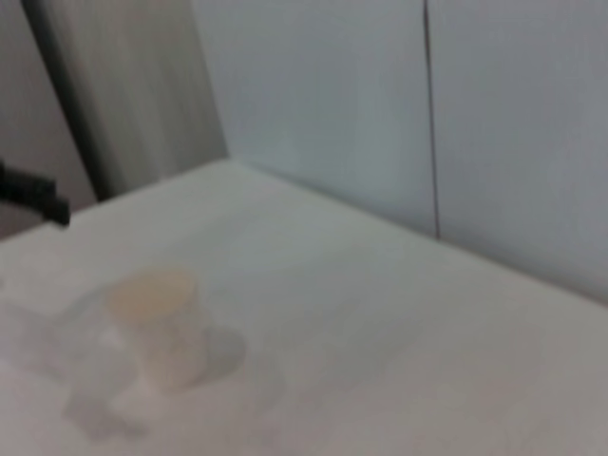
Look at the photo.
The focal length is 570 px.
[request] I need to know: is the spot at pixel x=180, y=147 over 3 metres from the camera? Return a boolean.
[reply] False
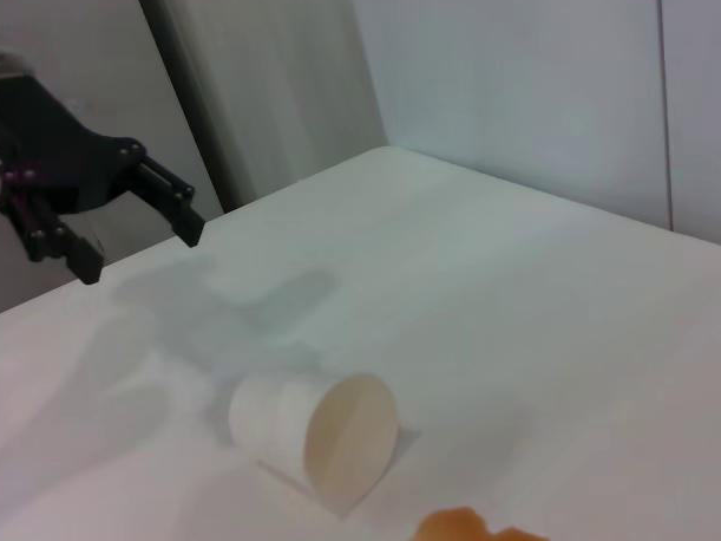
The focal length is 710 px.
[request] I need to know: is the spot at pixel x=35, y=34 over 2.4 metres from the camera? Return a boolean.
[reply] False
